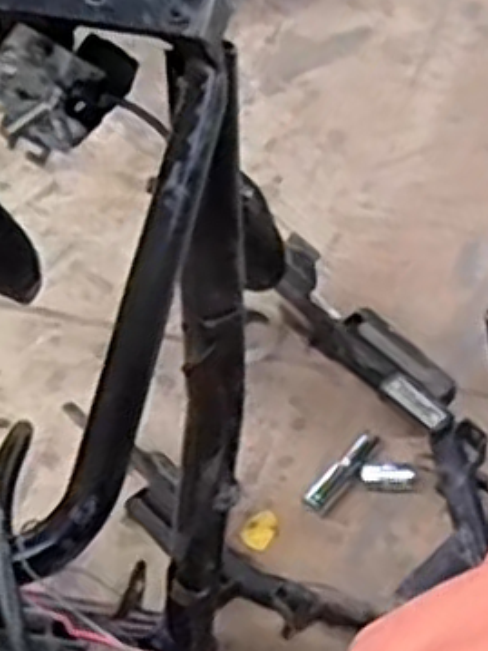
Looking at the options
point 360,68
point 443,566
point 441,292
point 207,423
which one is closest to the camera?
point 207,423

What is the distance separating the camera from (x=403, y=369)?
0.825 meters

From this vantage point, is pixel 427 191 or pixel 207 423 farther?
pixel 427 191

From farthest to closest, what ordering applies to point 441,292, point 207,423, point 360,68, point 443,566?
point 360,68
point 441,292
point 443,566
point 207,423

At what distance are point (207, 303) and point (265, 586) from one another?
288 mm

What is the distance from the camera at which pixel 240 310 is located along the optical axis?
0.533m

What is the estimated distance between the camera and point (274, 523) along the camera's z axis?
0.811 meters

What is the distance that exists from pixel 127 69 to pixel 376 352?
376mm

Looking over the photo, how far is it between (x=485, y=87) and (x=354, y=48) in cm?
14.4

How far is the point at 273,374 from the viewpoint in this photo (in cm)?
89.3

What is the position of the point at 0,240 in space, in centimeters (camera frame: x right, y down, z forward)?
(-16.4, -5.6, 76.5)

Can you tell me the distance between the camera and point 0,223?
0.753 m

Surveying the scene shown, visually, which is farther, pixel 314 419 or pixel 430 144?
pixel 430 144

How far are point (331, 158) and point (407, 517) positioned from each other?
1.247ft

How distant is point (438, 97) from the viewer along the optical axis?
3.412 ft

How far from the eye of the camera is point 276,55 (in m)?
1.126

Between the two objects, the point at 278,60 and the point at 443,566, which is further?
the point at 278,60

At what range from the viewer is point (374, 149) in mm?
1021

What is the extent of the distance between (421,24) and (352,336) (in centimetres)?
42.5

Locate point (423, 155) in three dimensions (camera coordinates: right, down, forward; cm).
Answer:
(16.6, -15.5, 100.3)

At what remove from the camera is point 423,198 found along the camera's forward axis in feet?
3.229

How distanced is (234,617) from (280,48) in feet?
1.988

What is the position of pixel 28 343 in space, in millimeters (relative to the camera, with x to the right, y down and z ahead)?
(-182, 17, 941)
